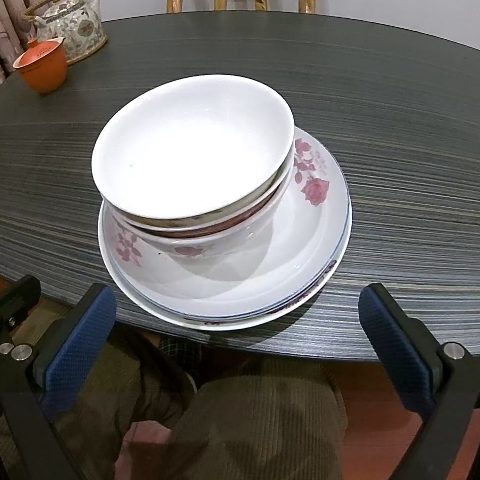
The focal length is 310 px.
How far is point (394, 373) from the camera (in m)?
0.076
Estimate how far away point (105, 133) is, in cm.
17.4
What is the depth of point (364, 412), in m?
0.600
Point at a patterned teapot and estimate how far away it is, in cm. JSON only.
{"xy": [72, 17], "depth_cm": 42.4}
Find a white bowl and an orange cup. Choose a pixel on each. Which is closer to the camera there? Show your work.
White bowl: pixel (194, 144), depth ~ 19.9 cm
Orange cup: pixel (41, 67), depth ~ 37.0 cm
Compare the depths: 19.9 < 37.0
Closer to the camera: white bowl
